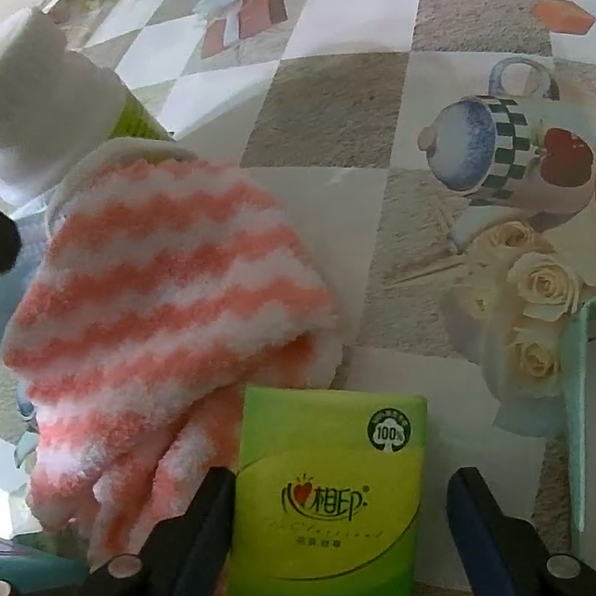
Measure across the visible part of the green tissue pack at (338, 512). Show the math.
True size ≈ 4.3 cm
Edges: (236, 503), (417, 519)
Apparent size = √((417 − 236)² + (519 − 503)²) = 182 px
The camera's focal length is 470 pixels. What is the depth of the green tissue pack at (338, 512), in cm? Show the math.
Depth = focal length × true size / apparent size = 470 × 4.3 / 182 = 11.1 cm
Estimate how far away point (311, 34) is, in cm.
18.4
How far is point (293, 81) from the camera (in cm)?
17.7
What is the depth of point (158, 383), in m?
0.12
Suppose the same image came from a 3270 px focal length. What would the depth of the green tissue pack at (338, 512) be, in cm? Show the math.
Depth = focal length × true size / apparent size = 3270 × 4.3 / 182 = 77.3 cm
